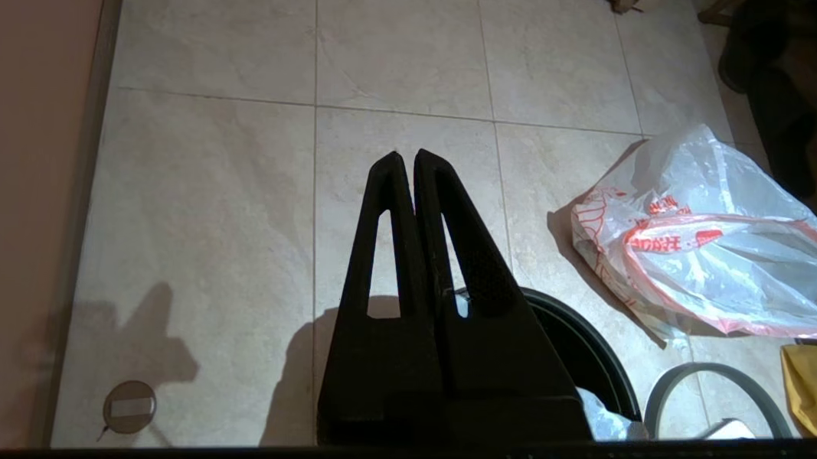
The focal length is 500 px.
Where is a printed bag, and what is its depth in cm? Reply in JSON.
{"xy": [709, 252], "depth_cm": 69.2}
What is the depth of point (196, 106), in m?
0.758
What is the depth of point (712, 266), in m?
0.692
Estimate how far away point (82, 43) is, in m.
0.643
